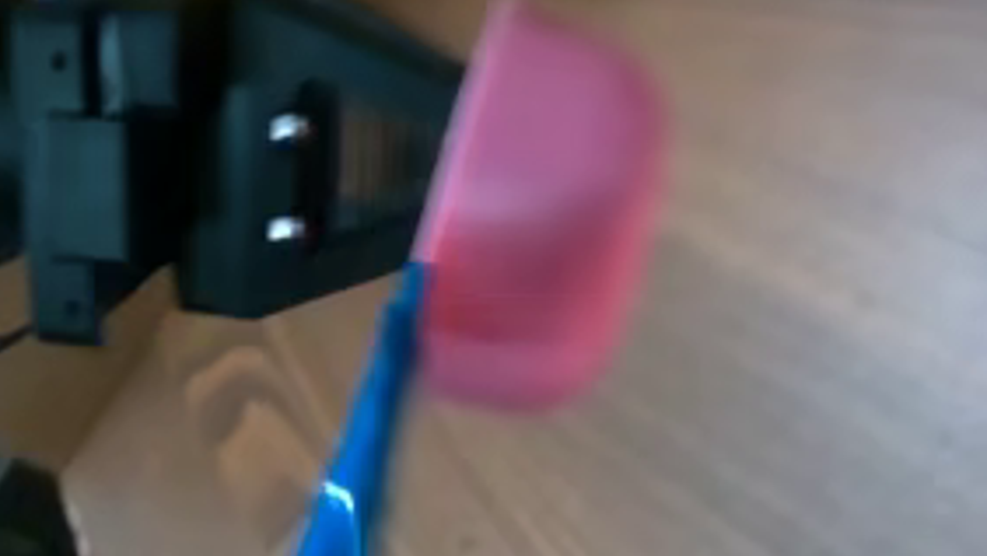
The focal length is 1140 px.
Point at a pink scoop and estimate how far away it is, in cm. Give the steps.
Location: (551, 152)
Edge pixels: (487, 404), (591, 41)
Size in the image = √((591 − 487)² + (404 − 41)²) = 378 px
True size ≈ 6.7 cm
Depth = focal length × true size / size in the image = 1140 × 6.7 / 378 = 20.2 cm
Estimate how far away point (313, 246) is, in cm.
22.8
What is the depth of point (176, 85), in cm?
20.1
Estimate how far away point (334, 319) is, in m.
0.720
